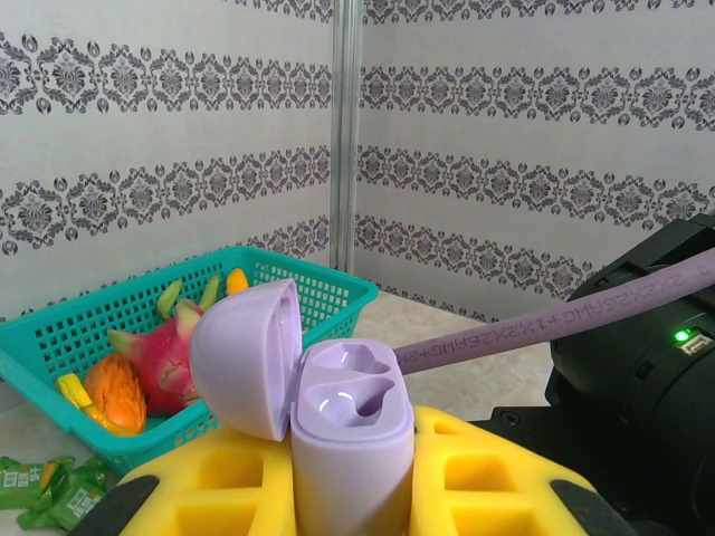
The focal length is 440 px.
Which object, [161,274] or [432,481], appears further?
[161,274]

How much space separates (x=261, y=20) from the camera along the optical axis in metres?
0.63

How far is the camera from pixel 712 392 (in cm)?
10.9

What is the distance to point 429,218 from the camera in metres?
0.79

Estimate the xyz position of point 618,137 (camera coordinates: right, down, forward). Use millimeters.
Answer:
(362, -181, 587)

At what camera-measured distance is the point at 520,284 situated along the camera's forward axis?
725 millimetres

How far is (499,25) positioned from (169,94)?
468 millimetres

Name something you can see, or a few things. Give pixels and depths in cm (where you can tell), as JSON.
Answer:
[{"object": "purple cable", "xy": [526, 329]}, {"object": "lilac plastic charging case", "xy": [341, 413], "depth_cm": 7.5}]

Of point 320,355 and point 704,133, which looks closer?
point 320,355

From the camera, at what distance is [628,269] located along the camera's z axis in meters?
0.15

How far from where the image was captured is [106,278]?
53.2cm

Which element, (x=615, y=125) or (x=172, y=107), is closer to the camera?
(x=172, y=107)

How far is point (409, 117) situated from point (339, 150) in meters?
0.15

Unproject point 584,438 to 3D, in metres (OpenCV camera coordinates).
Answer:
(0.084, 0.059, 0.155)

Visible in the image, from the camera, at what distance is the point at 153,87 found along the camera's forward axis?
1.714ft

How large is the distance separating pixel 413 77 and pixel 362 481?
75.5 cm

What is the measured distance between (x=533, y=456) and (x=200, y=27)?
0.63 m

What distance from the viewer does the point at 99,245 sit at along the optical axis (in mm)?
515
